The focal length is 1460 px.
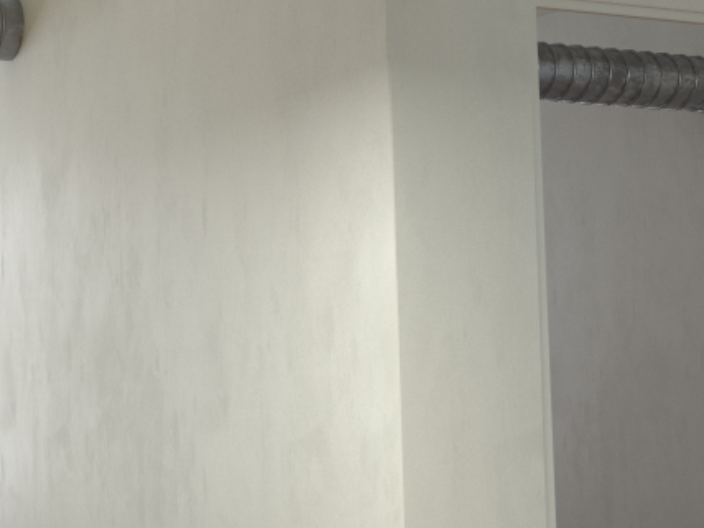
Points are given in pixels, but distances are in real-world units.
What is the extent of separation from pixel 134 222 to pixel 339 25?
151 cm

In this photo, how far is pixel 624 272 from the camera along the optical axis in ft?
34.3

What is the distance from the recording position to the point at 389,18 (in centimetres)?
471

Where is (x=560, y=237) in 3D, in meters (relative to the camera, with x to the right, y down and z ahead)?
(1.38, -0.17, 10.94)

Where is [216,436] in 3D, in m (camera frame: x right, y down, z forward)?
(-0.49, 0.64, 5.46)

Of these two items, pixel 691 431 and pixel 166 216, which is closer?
pixel 166 216

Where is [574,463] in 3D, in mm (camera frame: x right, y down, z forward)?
(1467, 1374, 10744)

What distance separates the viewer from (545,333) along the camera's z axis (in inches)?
195

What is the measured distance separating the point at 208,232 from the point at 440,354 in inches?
47.8

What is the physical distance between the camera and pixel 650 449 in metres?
10.2

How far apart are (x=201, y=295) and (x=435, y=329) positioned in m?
1.18

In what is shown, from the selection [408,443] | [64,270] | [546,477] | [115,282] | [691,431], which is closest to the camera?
[408,443]

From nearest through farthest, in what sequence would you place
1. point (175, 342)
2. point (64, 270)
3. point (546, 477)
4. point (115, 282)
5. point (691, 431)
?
point (546, 477) < point (175, 342) < point (115, 282) < point (64, 270) < point (691, 431)

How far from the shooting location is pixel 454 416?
4.71 meters

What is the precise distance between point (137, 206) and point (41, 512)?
1.67 m

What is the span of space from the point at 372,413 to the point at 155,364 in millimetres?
1413

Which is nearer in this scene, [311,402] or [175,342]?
[311,402]

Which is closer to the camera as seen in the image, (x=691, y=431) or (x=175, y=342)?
(x=175, y=342)

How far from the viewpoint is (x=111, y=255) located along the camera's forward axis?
620 cm

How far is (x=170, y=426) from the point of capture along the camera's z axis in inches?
226

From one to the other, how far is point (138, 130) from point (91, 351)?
3.32 ft

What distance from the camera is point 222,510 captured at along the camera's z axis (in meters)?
5.40

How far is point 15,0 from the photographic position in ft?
23.2
